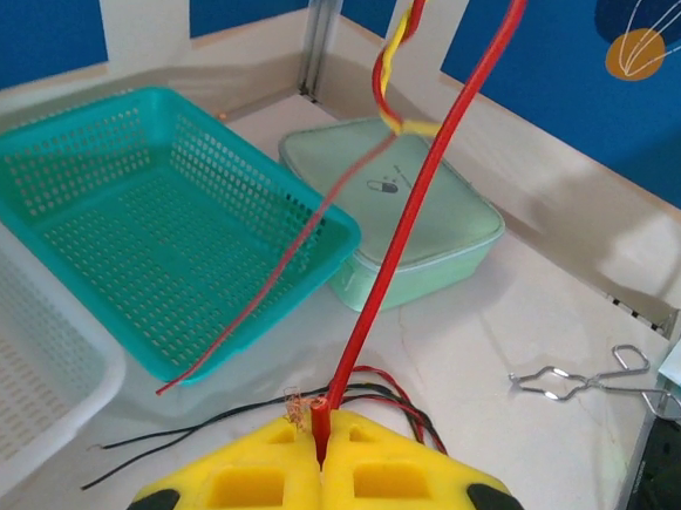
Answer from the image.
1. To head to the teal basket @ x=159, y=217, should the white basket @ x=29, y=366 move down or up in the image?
Up
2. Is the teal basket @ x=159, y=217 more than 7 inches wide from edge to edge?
Yep
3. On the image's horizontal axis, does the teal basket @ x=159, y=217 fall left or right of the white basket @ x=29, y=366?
Right
